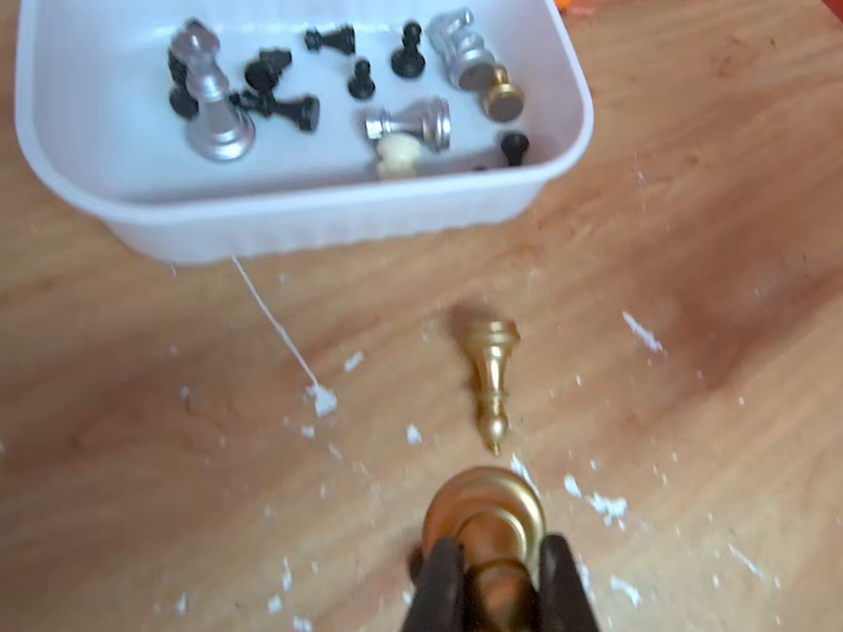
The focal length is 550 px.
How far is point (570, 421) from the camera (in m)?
0.280
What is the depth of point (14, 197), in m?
0.253
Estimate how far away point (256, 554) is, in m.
0.220
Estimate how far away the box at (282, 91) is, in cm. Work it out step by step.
Physical span ≈ 24.5 cm
Endpoints: (14, 77), (593, 108)
Span in pixels = √((593 - 14)² + (108 - 77)²) = 580 px
Depth = focal length · physical span / span in pixels = 550 · 24.5 / 580 = 23.2 cm
